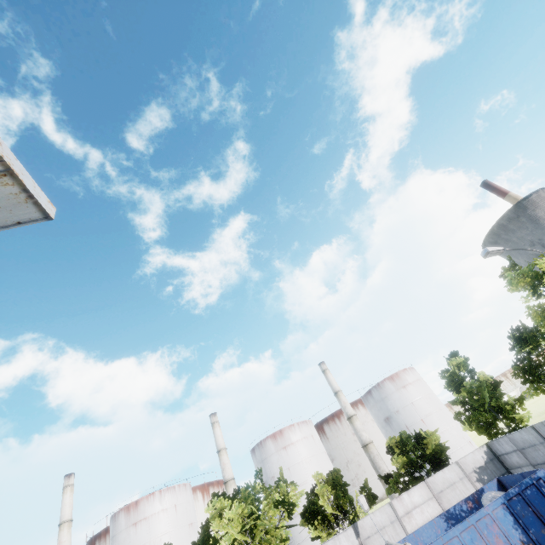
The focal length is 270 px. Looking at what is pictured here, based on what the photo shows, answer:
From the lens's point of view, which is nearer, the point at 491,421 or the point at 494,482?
the point at 494,482

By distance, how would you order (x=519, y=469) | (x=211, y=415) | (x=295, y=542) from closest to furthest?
(x=519, y=469) < (x=295, y=542) < (x=211, y=415)

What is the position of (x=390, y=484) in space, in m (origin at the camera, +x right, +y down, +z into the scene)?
(10.05, 18.10, 23.22)

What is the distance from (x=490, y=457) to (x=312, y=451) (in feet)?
109

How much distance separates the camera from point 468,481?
63.8 feet

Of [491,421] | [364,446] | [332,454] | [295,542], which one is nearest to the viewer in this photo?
[491,421]

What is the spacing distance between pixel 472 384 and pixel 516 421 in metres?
3.49

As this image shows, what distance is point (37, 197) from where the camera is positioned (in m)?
2.18

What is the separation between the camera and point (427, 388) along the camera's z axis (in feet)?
173

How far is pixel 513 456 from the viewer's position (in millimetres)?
18984

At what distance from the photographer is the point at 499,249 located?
12.1 m

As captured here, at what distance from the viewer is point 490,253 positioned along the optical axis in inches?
475

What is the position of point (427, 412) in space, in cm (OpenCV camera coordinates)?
(2787, 2512, 4888)

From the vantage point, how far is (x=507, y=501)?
13406 millimetres

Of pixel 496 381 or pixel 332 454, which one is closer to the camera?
pixel 496 381

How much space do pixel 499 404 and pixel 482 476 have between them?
257 inches

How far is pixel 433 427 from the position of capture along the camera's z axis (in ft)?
155

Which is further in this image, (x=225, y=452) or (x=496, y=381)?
(x=225, y=452)

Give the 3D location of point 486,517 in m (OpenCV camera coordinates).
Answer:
(10.28, 11.75, 13.08)

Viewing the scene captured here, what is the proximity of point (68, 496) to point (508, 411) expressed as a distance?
62.1 meters

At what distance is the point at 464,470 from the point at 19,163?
1116 inches

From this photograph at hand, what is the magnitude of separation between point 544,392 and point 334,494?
17287mm

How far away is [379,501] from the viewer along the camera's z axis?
69.9 metres
